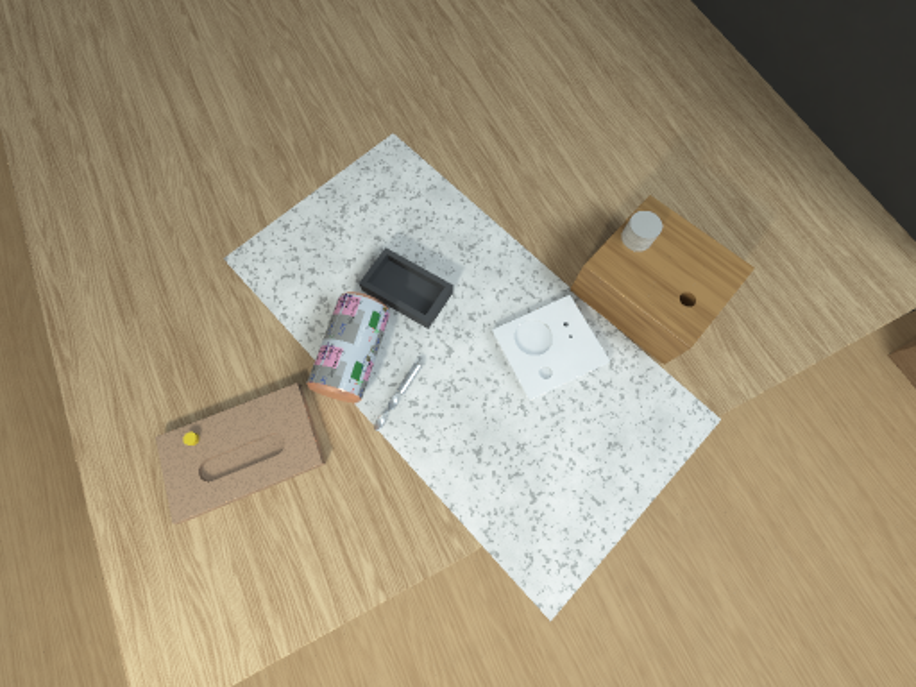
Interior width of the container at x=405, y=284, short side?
~1.9 inches
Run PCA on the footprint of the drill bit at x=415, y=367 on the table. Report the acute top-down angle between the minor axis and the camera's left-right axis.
~31°
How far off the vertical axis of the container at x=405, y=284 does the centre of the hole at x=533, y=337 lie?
~7.0 inches
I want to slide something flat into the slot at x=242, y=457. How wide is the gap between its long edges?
~1.0 inches
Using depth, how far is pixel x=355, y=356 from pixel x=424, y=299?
~5.2 inches
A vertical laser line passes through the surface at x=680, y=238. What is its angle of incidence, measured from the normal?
~0°
